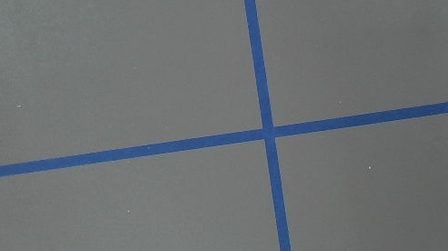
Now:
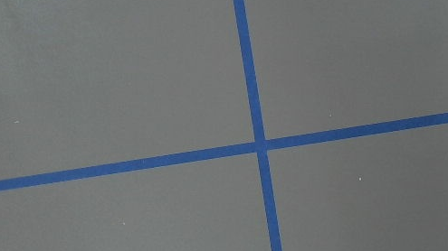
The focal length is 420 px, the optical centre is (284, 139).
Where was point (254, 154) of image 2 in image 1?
[262, 141]
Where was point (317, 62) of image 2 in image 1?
[327, 48]
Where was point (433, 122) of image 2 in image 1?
[445, 110]
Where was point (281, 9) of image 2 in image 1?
out of view
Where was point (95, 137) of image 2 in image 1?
[99, 123]
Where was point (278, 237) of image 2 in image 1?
[285, 226]
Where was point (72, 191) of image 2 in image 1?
[76, 178]
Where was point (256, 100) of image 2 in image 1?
[264, 86]
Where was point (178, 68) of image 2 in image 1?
[185, 52]
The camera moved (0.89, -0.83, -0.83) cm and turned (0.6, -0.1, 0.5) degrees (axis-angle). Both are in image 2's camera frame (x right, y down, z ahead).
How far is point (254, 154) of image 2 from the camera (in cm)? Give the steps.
Same point in image 1: (262, 141)
Lens distortion: small
Corrected for the turn = (262, 141) rotated by (-0.6, 0.1, -0.5) degrees = (263, 146)
Parallax in x = 263 − 254 = 9 px, too small to triangulate
Estimated depth ≈ 40.3 cm
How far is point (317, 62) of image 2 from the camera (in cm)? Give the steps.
Same point in image 1: (327, 48)
Lens distortion: small
Corrected for the turn = (327, 48) rotated by (-0.6, 0.1, -0.5) degrees = (327, 52)
Parallax in x = 327 − 317 = 10 px
Pixels from centre = 327 − 284 = 43 px
Depth = (focal length × move right − pixels from centre × move ahead) / parallax = (420 × 0.89 − 43 × (-0.83)) / 10 = (373.8 − (-35.69)) / 10 = 409.49 / 10 = 40.9 cm
